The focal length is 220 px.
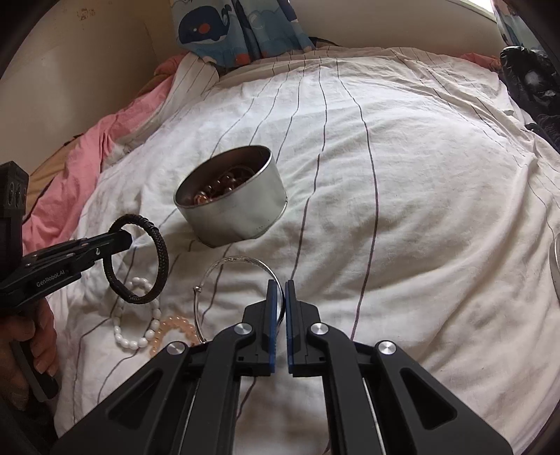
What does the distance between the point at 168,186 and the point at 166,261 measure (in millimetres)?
146

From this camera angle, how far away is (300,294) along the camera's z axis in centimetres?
13.5

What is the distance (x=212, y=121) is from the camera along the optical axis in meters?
0.400

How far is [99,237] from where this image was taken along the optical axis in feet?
0.448

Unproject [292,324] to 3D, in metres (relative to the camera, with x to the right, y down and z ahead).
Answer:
(0.004, 0.036, 0.080)

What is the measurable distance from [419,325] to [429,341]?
0.012 m

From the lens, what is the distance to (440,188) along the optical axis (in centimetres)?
14.2

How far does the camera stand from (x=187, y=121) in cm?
47.4

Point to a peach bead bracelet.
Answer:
(173, 332)

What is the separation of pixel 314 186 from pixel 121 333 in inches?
8.93

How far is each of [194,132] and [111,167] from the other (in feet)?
0.911

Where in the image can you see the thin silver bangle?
(228, 276)

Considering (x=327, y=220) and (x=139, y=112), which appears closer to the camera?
(x=327, y=220)

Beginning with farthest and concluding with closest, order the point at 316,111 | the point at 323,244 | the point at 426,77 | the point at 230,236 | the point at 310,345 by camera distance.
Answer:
the point at 426,77
the point at 316,111
the point at 230,236
the point at 323,244
the point at 310,345

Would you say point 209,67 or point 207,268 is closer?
point 207,268

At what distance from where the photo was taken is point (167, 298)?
0.158m

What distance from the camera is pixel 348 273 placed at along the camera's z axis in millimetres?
134

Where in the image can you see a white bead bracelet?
(134,315)

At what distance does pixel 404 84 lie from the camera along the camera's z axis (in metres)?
0.382

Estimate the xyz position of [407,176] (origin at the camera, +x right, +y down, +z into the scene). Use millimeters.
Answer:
(110, -51, 160)
